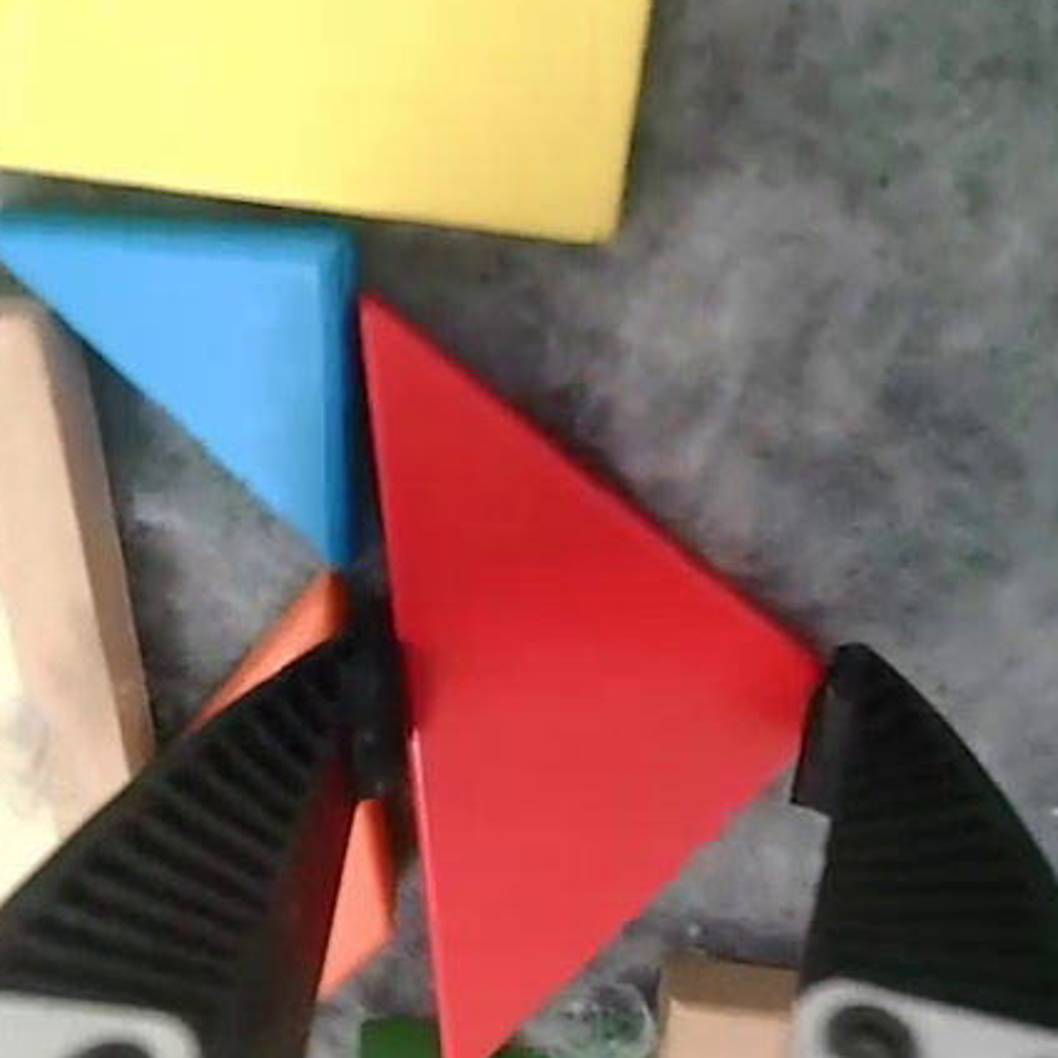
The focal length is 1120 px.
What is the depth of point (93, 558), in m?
0.113
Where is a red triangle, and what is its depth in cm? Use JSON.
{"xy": [543, 608], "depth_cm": 10.9}
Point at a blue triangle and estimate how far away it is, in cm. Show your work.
Pixel: (220, 334)
Edges: (157, 402), (320, 224)
Apparent size = √((320 − 157)² + (402 − 224)²) = 241 px
Physical size ≈ 2.3 cm
Distance = focal length × physical size / apparent size = 1120 × 2.3 / 241 = 10.7 cm
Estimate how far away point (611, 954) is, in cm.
14.0
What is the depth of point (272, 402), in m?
0.105
